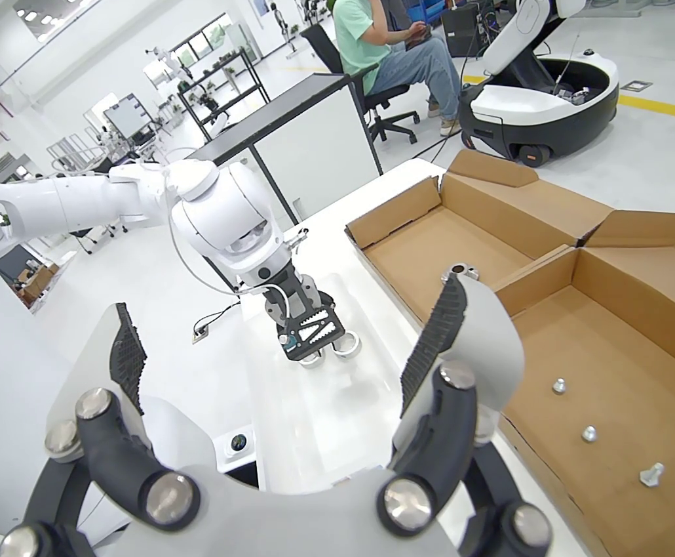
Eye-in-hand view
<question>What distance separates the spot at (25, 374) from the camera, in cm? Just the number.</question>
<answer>31.1</answer>
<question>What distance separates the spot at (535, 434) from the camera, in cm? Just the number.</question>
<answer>36.6</answer>
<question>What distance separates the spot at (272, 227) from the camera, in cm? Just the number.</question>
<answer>37.4</answer>
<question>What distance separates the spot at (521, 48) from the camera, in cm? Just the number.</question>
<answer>156.0</answer>
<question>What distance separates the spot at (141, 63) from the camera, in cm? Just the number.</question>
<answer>455.6</answer>
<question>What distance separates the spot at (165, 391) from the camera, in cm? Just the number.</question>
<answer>161.6</answer>
